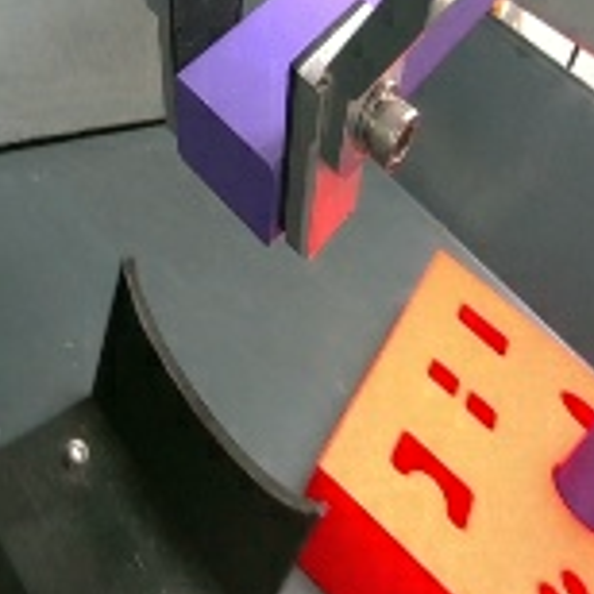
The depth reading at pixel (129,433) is 0.29m.
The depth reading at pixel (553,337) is 0.58m.
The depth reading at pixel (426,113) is 0.63m.
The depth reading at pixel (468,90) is 0.61m.
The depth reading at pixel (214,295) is 0.40m.
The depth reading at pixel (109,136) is 0.46m.
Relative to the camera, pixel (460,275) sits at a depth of 0.46m.
